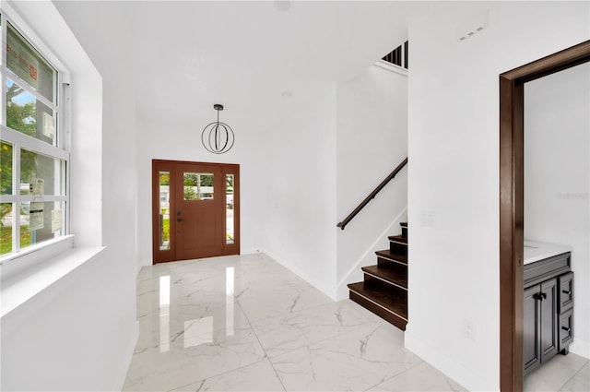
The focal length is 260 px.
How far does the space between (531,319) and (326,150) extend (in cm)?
244

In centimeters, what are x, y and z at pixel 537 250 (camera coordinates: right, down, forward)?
(183, 41, 199)

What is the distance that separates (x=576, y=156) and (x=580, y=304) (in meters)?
1.18

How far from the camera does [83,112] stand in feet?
4.43

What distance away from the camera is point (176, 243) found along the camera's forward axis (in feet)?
16.0

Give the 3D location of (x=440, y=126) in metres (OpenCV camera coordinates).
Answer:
(1.04, -0.49, 1.88)

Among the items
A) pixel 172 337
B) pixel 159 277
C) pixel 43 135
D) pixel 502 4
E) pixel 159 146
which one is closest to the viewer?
pixel 43 135

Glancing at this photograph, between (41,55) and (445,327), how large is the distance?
274 cm

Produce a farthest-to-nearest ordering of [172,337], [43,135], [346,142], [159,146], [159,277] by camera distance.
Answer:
[159,146] > [159,277] > [346,142] > [172,337] > [43,135]

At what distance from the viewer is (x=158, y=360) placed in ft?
6.52

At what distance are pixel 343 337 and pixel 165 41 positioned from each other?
3.01 metres

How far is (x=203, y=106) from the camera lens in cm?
395

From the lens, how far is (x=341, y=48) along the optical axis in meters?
2.40

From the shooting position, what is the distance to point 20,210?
0.94 m

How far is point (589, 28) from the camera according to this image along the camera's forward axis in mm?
1220

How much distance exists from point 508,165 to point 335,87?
6.98ft

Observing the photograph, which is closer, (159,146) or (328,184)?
(328,184)

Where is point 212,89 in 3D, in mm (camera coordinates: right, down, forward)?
(-1042, -1350, 3320)

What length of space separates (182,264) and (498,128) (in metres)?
4.76

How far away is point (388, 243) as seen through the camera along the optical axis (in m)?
3.46

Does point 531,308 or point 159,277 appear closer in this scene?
point 531,308

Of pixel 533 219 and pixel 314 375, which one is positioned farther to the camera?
pixel 533 219

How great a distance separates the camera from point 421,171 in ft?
6.63
